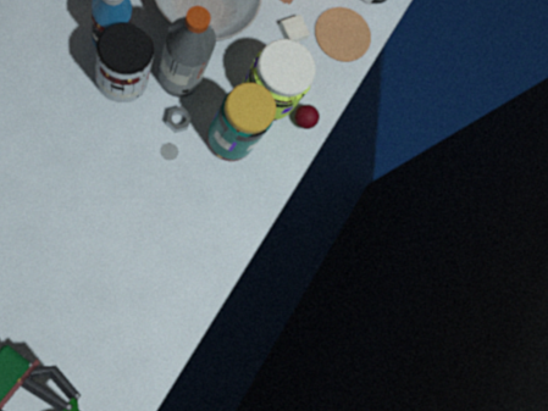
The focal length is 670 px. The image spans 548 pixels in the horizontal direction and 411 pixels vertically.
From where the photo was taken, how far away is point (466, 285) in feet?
3.334

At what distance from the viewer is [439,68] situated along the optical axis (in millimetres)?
2170

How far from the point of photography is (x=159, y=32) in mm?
977

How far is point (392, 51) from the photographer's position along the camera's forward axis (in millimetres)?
2138

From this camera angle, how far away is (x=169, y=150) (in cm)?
94.2

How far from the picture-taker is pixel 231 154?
36.38 inches

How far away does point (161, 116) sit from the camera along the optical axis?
3.122ft

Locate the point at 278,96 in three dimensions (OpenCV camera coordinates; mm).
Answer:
(6, -147, 904)

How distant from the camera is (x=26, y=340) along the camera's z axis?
0.843m
